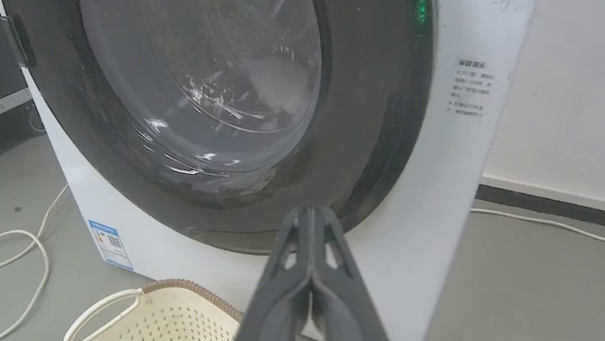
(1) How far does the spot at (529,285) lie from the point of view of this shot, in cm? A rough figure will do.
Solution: 73 cm.
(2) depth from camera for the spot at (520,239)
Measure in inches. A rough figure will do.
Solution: 33 in.
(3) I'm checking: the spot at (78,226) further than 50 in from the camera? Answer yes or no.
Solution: No.
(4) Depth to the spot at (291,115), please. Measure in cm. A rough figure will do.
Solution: 43 cm.
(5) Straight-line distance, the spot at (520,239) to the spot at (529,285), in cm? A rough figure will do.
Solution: 14 cm.
